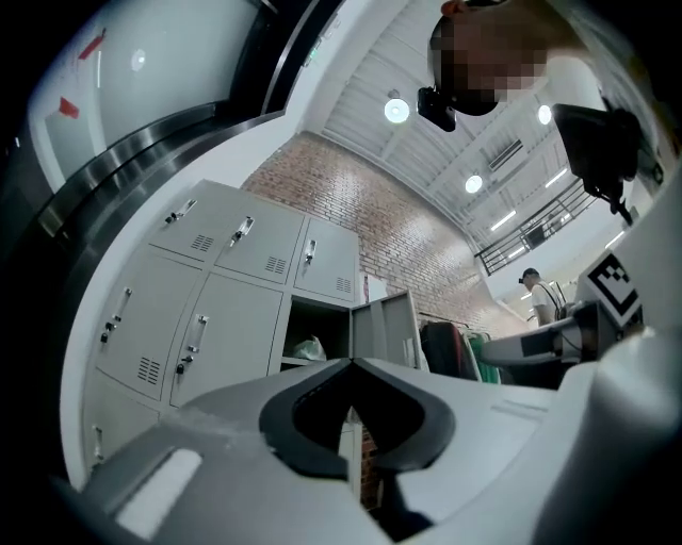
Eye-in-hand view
[request] need distance the surface at column 287, row 169 to the surface at column 371, row 238
Reply in plain English.
[reply] The real-world distance between the surface at column 287, row 169 and the surface at column 371, row 238 is approximately 129 centimeters.
[request] I need to know: is the surface at column 204, row 276 over 90 centimeters from the camera? Write 1 for yes and 0 for no.
[reply] 0
[request] What is the depth value of the surface at column 373, row 233? Reply in plain English.
[reply] The distance from the camera to the surface at column 373, row 233 comes out to 175 centimeters.
[request] how much farther is the surface at column 438, row 260 compared to the surface at column 371, row 238
Reply in plain English.
[reply] The surface at column 438, row 260 is farther from the camera than the surface at column 371, row 238 by 63 centimeters.
[request] Say which is more distant from the camera: the surface at column 490, row 257 or the surface at column 303, row 174. Reply in plain English.
[reply] Of the surface at column 490, row 257 and the surface at column 303, row 174, the one sitting further away is the surface at column 490, row 257.
[request] please estimate depth for the surface at column 287, row 169
Reply in plain English.
[reply] From the viewpoint of this photo, the surface at column 287, row 169 is 165 centimeters away.
[request] How far is the surface at column 373, row 233 to the surface at column 490, row 257? Reply in plain English.
[reply] The vector from the surface at column 373, row 233 to the surface at column 490, row 257 has a length of 458 centimeters.
[request] Distance of the surface at column 204, row 276 relative to the surface at column 303, row 174? Reply in plain English.
[reply] From the surface at column 303, row 174 to the surface at column 204, row 276 it is 180 centimeters.
